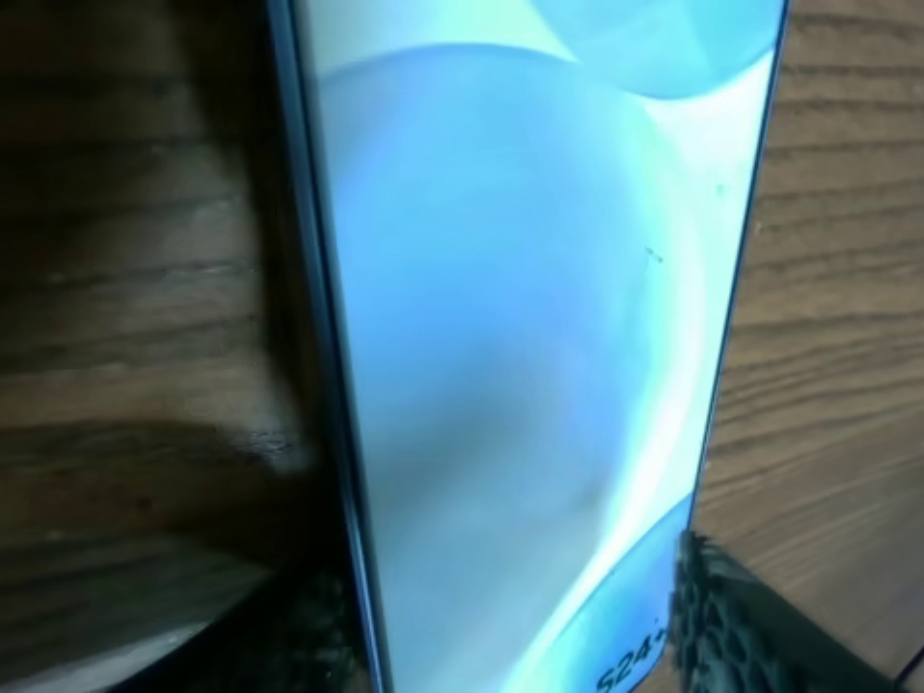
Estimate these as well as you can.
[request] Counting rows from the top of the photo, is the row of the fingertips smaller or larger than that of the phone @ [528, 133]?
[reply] larger
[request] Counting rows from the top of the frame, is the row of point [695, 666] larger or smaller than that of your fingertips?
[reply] larger
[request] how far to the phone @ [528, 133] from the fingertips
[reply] 6.3 centimetres
